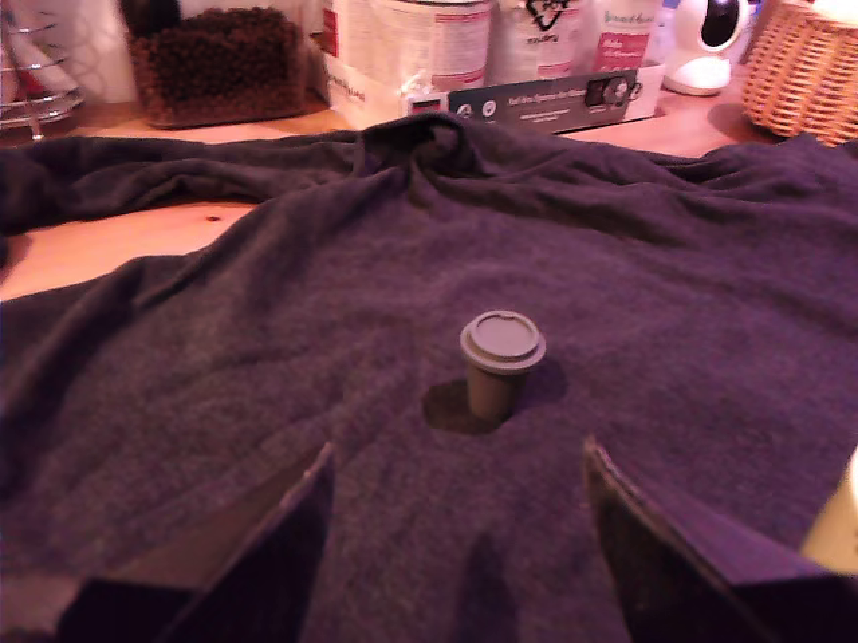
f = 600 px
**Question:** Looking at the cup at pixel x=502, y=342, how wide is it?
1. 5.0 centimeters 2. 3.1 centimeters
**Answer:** 2.

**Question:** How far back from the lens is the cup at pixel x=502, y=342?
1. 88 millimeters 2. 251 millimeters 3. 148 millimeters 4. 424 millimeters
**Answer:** 2.

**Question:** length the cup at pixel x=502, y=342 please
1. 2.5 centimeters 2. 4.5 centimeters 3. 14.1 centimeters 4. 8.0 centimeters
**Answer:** 2.

